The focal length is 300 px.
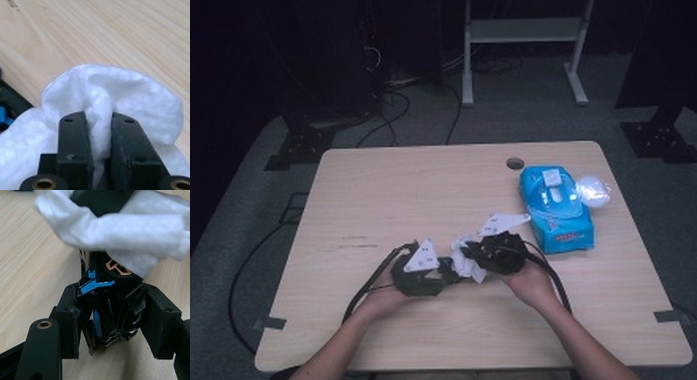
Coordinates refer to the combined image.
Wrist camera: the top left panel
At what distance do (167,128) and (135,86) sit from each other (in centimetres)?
1.9

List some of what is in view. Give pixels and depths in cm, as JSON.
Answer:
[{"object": "white wipe", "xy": [120, 104], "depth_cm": 9.8}]

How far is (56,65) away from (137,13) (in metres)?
0.100

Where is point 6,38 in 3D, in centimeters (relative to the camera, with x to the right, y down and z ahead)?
(-7.7, -4.9, 25.7)

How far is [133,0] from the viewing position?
300 mm

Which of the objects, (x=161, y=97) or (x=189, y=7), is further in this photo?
(x=189, y=7)

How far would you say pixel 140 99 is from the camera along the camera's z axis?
0.096 m

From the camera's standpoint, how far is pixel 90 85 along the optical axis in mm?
87

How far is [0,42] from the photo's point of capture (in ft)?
0.829

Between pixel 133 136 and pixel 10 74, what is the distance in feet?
0.554

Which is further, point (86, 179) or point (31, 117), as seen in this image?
point (31, 117)

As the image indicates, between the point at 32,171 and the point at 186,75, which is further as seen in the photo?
the point at 186,75

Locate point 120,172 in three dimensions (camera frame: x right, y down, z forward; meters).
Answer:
(0.006, 0.020, 0.078)

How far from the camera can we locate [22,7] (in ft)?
0.937

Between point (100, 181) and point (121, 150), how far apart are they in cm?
1.9

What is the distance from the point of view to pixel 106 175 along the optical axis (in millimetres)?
91

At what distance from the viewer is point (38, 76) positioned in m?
0.230

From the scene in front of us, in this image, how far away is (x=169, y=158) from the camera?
0.100 meters
